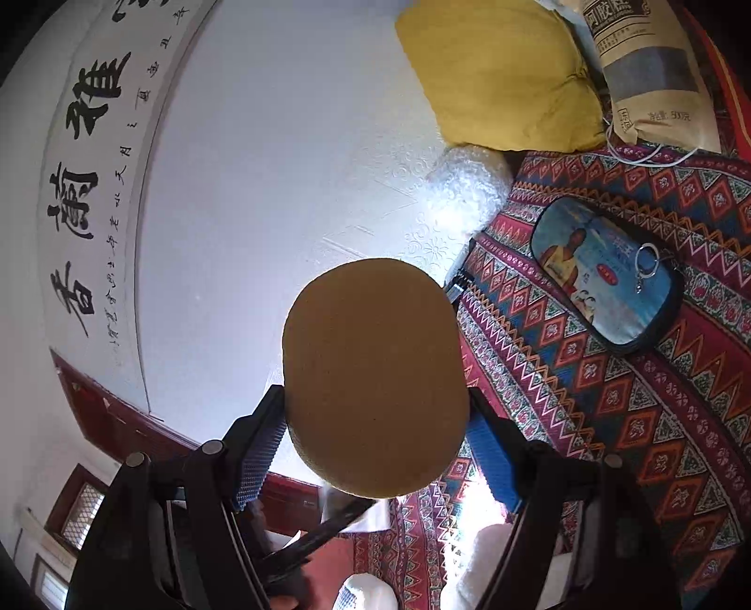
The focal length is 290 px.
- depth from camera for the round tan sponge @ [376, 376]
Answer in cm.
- 9.6cm
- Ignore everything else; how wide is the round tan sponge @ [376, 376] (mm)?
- 65mm
